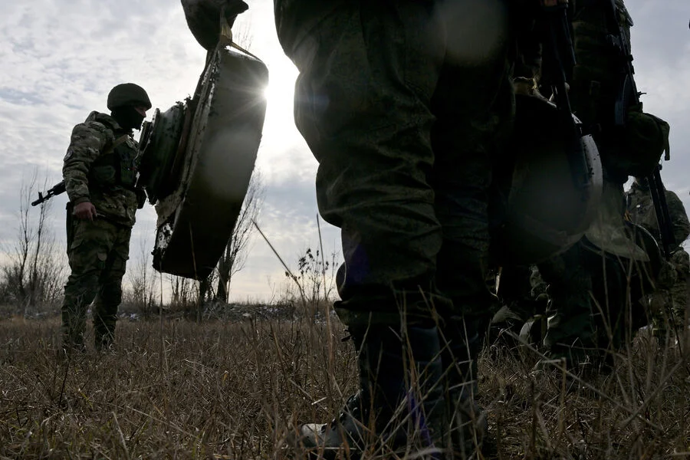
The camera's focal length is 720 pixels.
the soldier in camouflage uniform near (101, 211) long side = 5.9 feet
the military boot near (72, 331) long side = 0.9 feet
the camouflage trousers near (94, 278) real width = 1.1 feet
